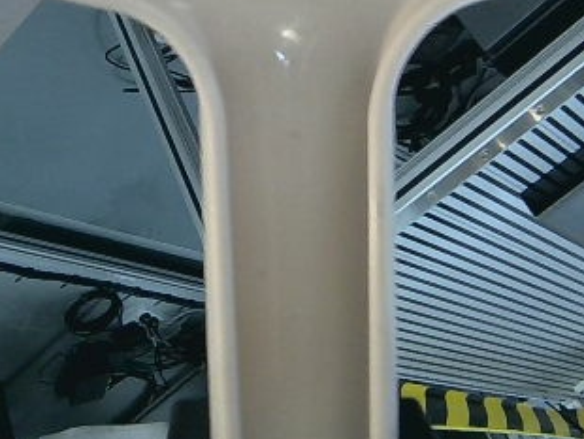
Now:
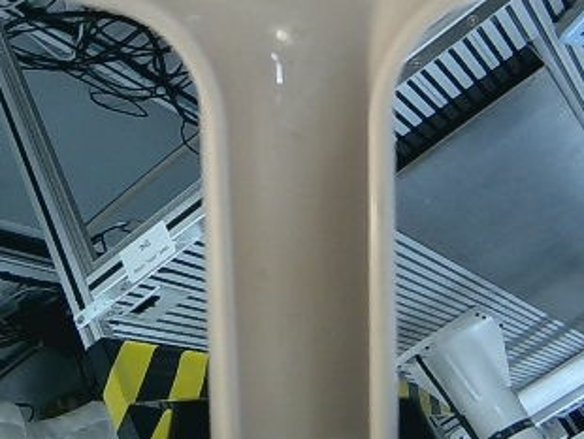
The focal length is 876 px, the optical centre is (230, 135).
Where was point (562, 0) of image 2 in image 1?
out of view
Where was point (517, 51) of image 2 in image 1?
out of view
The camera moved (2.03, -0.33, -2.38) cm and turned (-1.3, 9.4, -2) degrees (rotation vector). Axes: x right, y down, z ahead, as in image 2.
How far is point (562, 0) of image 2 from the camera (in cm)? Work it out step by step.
Match in image 1: out of view, so can't triangulate
Depth by eye ≈ 91.7 cm
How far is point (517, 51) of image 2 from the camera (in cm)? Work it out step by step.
Match in image 1: out of view, so can't triangulate
Depth by eye ≈ 93.9 cm
